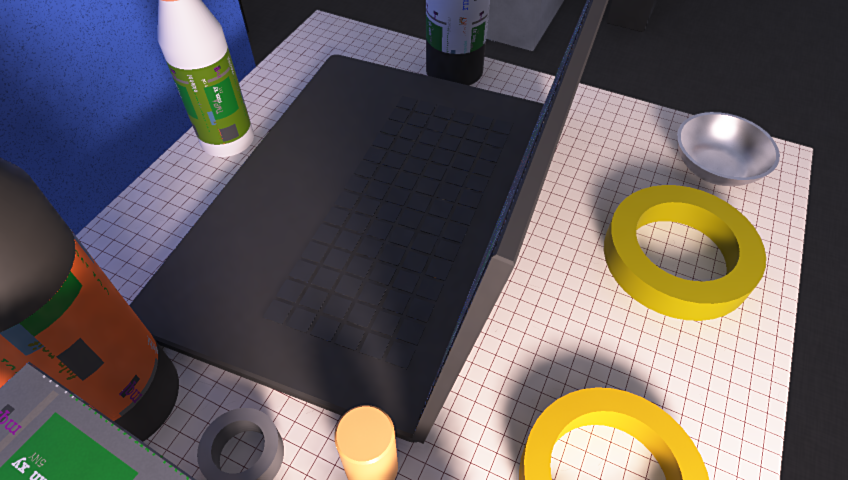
From the cylinder at (367,444) to the laptop at (366,237) it is 0.19 meters.
The camera is separated from the laptop at (366,237) by 0.46 meters.
The camera is separated from the cylinder at (367,444) by 0.31 meters.
The estimated distance from the spot at (481,232) to the spot at (725,218) is 0.19 meters.
Seen from the camera, the spot at (552,61) lies at a depth of 1.96 meters.
The additional distance from the camera to the spot at (725,218), beyond the spot at (404,458), is 0.09 meters.
Of the spot at (481,232) and the spot at (545,3), the shallower in depth is the spot at (481,232).
